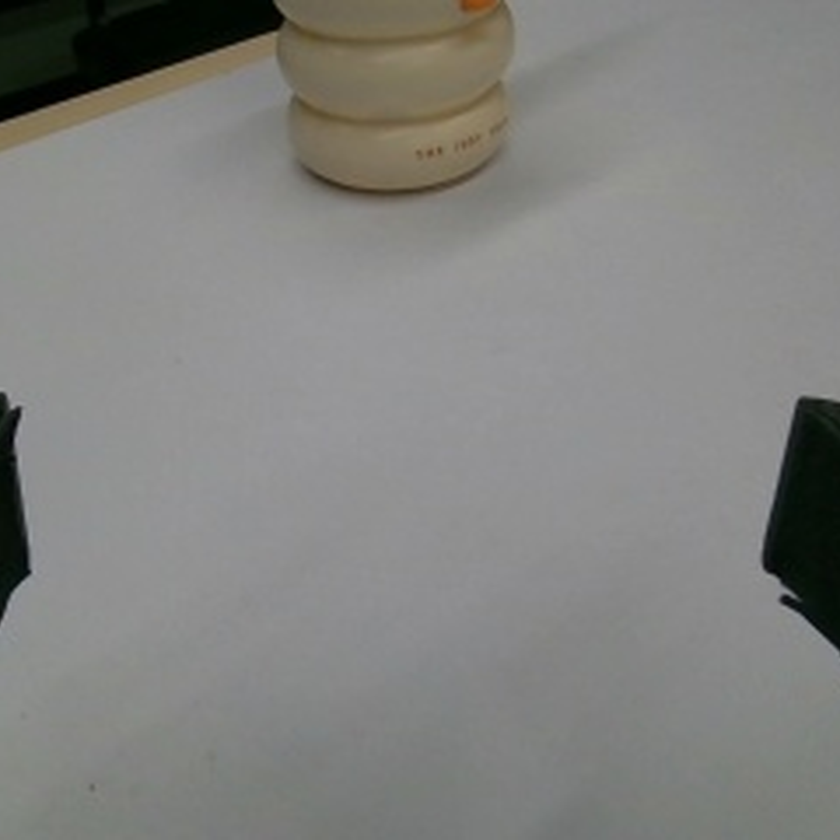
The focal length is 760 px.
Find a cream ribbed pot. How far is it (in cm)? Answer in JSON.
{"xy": [390, 61], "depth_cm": 29.5}
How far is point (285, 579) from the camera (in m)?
0.198
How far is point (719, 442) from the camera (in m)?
0.219
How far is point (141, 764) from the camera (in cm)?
16.7
